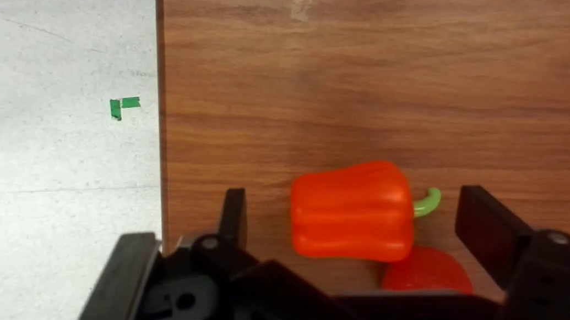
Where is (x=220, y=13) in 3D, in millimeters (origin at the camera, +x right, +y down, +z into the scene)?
(-33, -76, 209)

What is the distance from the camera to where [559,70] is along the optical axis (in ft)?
0.698

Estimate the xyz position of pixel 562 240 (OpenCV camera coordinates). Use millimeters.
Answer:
(79, 23, 116)

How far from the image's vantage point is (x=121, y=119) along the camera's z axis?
927 mm

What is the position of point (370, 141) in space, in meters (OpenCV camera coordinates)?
(0.046, -0.010, 0.218)

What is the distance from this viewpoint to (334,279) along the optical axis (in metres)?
0.226

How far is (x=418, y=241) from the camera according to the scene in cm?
22.5

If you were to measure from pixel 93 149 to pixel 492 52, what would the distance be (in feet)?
2.983

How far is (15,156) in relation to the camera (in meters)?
0.933

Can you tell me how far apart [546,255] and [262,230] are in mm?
143

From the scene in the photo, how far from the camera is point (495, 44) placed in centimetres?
21.1

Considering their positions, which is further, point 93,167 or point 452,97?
point 93,167

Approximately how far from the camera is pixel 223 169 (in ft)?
0.719

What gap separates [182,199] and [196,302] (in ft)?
0.373

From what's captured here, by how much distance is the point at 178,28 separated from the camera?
8.27 inches

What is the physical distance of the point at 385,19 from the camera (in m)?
0.210

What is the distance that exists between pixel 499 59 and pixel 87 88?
2.982 ft

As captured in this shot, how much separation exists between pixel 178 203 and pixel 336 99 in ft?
0.337

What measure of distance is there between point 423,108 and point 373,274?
95mm

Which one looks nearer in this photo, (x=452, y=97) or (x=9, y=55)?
(x=452, y=97)

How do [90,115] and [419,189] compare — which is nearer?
[419,189]
